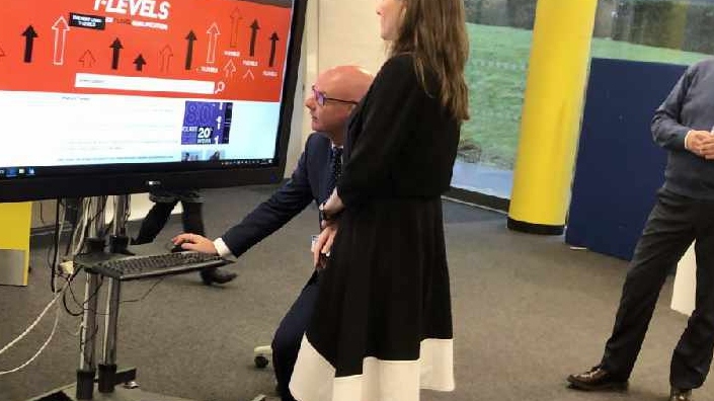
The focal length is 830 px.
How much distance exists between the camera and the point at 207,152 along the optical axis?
2.30m

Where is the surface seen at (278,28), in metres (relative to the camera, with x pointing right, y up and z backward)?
(-0.22, 0.48, -2.34)

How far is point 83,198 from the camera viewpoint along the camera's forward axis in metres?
2.27

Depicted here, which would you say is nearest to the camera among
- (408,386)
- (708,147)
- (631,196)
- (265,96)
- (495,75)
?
(408,386)

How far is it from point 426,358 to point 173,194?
900 millimetres

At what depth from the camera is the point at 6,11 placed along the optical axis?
1753 millimetres

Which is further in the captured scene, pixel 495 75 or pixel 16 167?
pixel 495 75

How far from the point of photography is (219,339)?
11.5ft

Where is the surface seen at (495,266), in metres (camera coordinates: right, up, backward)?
(0.88, -0.42, -5.37)

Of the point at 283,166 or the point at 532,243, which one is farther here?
the point at 532,243

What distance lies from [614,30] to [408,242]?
18.2ft

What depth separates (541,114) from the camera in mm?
6364

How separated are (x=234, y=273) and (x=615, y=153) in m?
2.95

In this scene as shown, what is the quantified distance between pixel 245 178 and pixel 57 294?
2.11 feet

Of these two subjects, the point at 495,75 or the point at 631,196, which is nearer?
the point at 631,196

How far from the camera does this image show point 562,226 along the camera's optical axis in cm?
655

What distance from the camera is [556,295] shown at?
15.9 ft

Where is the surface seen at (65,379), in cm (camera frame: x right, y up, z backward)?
(-104, -64, -292)

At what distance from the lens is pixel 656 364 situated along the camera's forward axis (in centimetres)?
386

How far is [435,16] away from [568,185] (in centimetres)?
504

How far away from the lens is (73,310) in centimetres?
367

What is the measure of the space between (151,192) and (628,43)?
541 centimetres

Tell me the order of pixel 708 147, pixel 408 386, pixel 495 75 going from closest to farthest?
pixel 408 386 → pixel 708 147 → pixel 495 75
